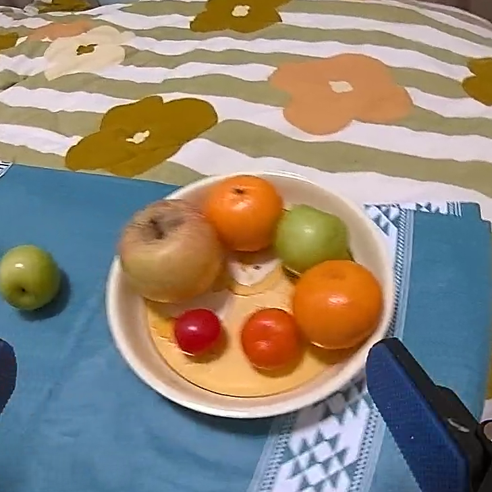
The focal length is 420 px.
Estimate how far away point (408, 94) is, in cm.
70.0
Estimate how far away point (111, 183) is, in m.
0.430
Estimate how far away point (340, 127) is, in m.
0.689
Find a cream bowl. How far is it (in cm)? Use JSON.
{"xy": [381, 250], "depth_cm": 26.8}
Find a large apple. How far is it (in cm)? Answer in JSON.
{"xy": [172, 258], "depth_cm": 26.4}
